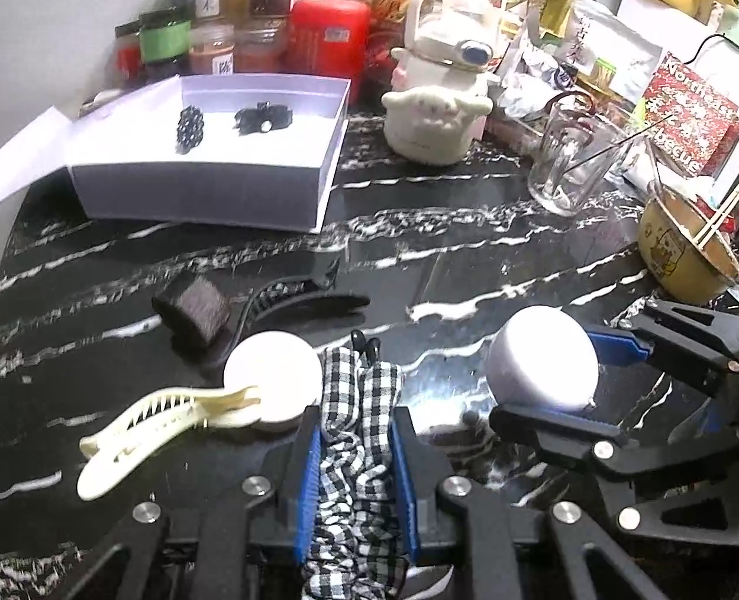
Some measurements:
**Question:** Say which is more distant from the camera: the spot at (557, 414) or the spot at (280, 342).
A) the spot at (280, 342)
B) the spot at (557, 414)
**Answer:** A)

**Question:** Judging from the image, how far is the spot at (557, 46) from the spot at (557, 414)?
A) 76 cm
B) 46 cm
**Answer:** A)

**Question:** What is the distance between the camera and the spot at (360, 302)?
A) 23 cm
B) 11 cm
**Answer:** A)

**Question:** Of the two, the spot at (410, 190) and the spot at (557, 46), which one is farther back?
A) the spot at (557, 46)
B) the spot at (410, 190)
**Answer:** A)

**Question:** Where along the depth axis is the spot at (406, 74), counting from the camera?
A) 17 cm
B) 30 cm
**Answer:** B)

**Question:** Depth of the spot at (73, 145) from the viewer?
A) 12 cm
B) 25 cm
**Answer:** B)

